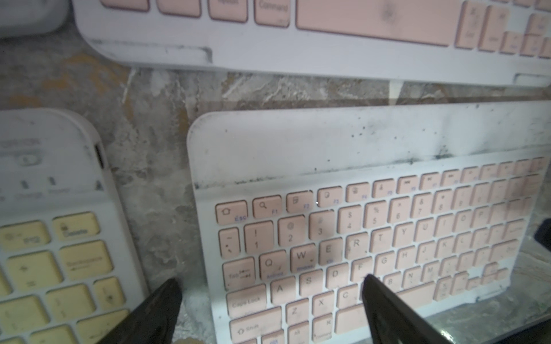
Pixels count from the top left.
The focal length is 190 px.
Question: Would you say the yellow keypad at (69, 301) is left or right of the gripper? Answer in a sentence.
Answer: The answer is left.

